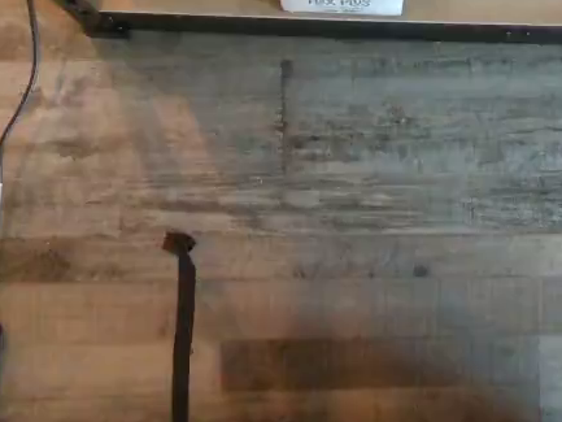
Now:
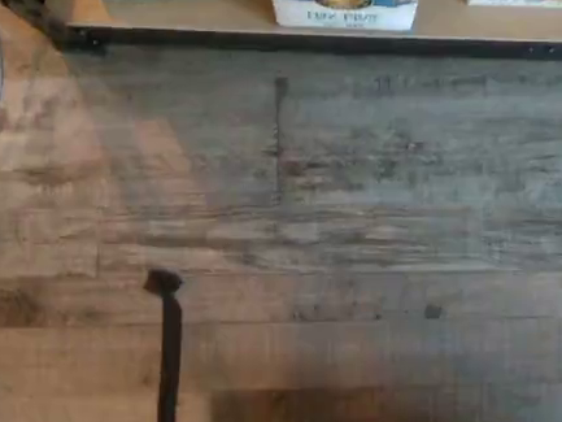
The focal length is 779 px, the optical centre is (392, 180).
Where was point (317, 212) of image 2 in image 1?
[317, 180]
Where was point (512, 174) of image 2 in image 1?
[493, 147]
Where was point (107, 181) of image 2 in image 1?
[130, 152]
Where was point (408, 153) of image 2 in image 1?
[399, 128]
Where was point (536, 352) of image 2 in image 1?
[515, 307]
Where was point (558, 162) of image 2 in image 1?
[536, 136]
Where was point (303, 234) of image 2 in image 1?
[304, 200]
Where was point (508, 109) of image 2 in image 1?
[490, 89]
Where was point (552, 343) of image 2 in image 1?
[529, 299]
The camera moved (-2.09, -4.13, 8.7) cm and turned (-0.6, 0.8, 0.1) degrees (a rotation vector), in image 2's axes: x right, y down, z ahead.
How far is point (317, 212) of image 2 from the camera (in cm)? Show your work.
Same point in image 1: (317, 180)
Lens distortion: small
With the camera's turn undone = (317, 180) rotated by (0.6, -0.8, -0.1) degrees = (306, 172)
Disparity in y = 172 - 212 = -40 px
Pixels from centre = 172 - 180 = -8 px
Depth = (focal length × move down - pixels from centre × move ahead) / disparity = (779 × (-4.13) - (-8) × 8.7) / (-40) = (-3217.27 - (-69.6)) / (-40) = -3147.67 / (-40) = 78.7 cm
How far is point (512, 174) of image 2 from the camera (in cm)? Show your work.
Same point in image 1: (493, 147)
Lens distortion: small
With the camera's turn undone = (493, 147) rotated by (0.6, -0.8, -0.1) degrees = (482, 139)
Disparity in y = 139 - 174 = -35 px
Pixels from centre = 139 - 180 = -41 px
Depth = (focal length × move down - pixels from centre × move ahead) / disparity = (779 × (-4.13) - (-41) × 8.7) / (-35) = (-3217.27 - (-356.7)) / (-35) = -2860.57 / (-35) = 81.7 cm
